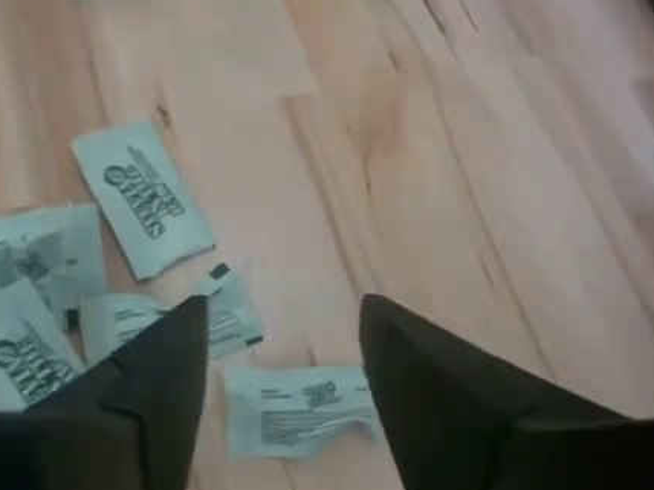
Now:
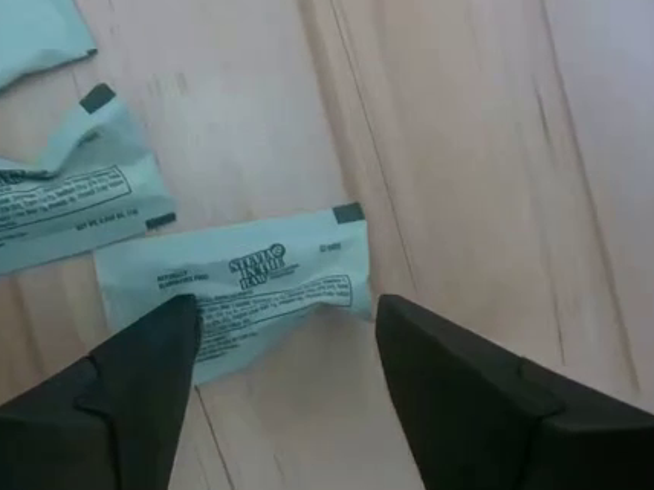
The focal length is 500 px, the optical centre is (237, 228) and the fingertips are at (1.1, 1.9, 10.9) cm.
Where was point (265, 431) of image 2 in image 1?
out of view
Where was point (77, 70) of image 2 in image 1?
[206, 255]
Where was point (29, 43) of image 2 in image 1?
[182, 242]
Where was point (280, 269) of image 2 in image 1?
[332, 398]
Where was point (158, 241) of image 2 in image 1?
[262, 371]
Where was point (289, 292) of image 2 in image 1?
[338, 413]
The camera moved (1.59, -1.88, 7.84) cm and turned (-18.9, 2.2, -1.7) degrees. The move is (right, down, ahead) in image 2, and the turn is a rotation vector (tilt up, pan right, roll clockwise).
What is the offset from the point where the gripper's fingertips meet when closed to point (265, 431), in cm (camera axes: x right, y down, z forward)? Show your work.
In image 1: out of view, so can't triangulate
Depth by eye ~ 11.5 cm
Right of the camera = (x - centre x) * depth / focal length = (265 - 237) * 11.5 / 500 = 0.6 cm
Down from the camera = (y - centre y) * depth / focal length = (431 - 228) * 11.5 / 500 = 4.7 cm
From the fingertips = (right, down, depth) - fingertips = (0.6, 4.7, 11.5) - (1.1, 1.9, 10.9) = (-0.5, 2.8, 0.6) cm
Between the fingers? no
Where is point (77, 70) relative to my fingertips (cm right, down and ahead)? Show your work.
In image 1: (206, 255)
Lens distortion: small
Corrected for the turn = (206, 255) rotated by (18.9, -2.2, 1.7) degrees = (187, 85)
Shift in x = 187 - 77 = 110 px
Pixels from centre = 187 - 237 = -50 px
Depth = (focal length * move right - pixels from centre * move ahead) / shift = (500 * 1.59 - (-50) * 7.84) / 110 = (795 - (-392)) / 110 = 1187 / 110 = 10.8 cm
Right of the camera = (x - centre x) * depth / focal length = (77 - 237) * 10.8 / 500 = -3.5 cm
Down from the camera = (y - centre y) * depth / focal length = (70 - 228) * 10.8 / 500 = -3.4 cm
From the fingertips = (right, down, depth) - fingertips = (-3.5, -3.4, 10.8) - (1.1, 1.9, 10.9) = (-4.6, -5.3, -0.1) cm
Between the fingers? no
